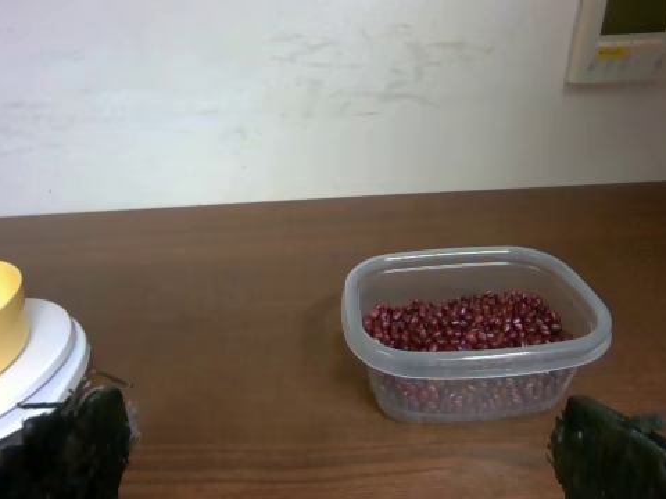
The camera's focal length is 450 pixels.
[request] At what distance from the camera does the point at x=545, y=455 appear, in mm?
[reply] Depth: 267 millimeters.
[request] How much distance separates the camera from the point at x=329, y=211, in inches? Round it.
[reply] I'd say 23 inches.
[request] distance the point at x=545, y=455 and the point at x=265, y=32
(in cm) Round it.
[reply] It's about 50 centimeters.
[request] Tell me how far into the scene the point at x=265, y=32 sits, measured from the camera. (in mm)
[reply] Its depth is about 521 millimeters.
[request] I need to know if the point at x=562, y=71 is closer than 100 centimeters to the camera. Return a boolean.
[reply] true
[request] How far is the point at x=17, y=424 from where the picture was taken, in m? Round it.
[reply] Roughly 0.28 meters from the viewpoint.
